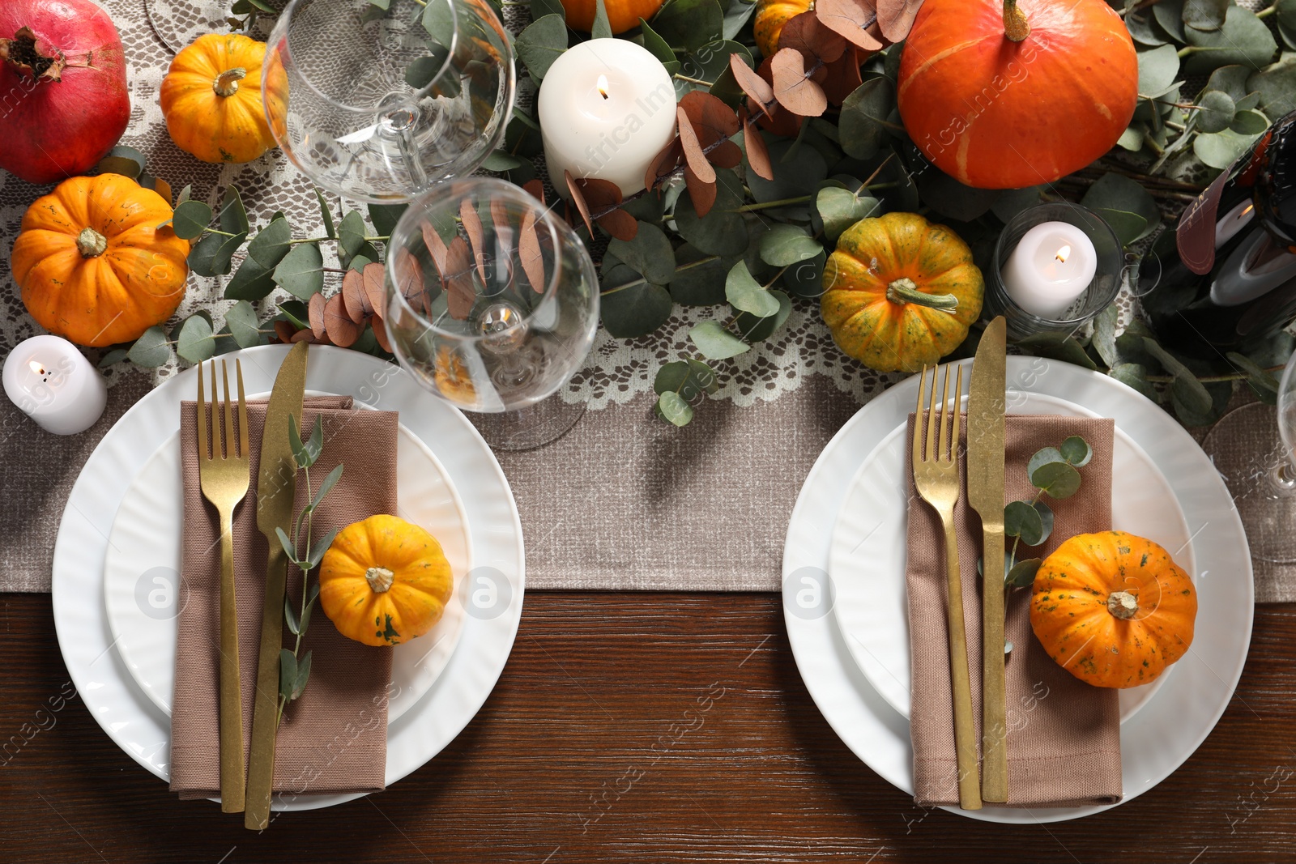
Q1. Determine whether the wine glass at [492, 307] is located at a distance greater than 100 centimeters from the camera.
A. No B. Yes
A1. A

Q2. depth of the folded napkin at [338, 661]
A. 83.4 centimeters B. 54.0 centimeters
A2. B

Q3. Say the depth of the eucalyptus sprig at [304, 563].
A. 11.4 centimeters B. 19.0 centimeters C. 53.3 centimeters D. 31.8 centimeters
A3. C

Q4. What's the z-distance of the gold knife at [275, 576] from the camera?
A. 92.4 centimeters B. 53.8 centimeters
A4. B

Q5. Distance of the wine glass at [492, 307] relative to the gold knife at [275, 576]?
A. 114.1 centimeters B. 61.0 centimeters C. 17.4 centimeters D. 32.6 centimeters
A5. C

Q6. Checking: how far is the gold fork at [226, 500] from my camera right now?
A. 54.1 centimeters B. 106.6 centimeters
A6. A

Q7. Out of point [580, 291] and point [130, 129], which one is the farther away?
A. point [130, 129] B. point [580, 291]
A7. A

